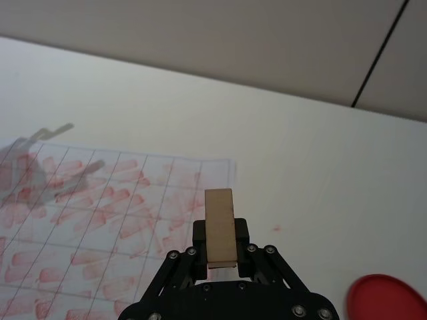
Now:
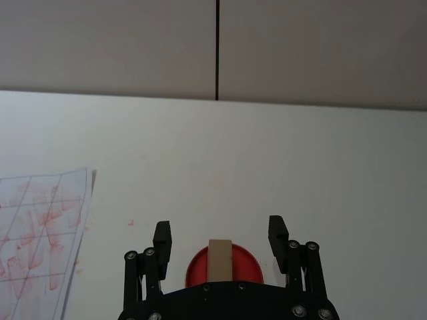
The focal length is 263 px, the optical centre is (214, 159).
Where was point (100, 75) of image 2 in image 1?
[230, 60]
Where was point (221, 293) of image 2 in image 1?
on the gripper
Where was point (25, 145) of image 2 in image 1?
[166, 123]
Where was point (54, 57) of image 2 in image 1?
[190, 36]
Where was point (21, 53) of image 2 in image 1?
[160, 29]
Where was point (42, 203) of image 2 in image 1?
[187, 187]
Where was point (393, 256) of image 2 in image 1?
out of view
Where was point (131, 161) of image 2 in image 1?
[271, 160]
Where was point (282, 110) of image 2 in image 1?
out of view
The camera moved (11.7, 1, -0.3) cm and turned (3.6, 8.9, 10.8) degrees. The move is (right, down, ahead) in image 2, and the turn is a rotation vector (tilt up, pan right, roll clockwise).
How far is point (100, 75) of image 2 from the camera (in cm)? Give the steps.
Match in image 1: (230, 60)
Lens distortion: small
Without the rotation = (230, 60) rotated by (-3.6, -8.9, -10.8) degrees = (172, 80)
Shift in x = 172 - 100 = 72 px
Pixels from centre = 172 - 214 = -42 px
Depth = (focal length × move right - pixels from centre × move ahead) / shift = (263 × 11.7 - (-42) × (-0.3)) / 72 = (3077.1 - 12.6) / 72 = 3064.5 / 72 = 42.6 cm
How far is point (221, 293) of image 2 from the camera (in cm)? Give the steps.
Match in image 1: it moves with the camera, so can't triangulate
Depth ≈ 10.7 cm
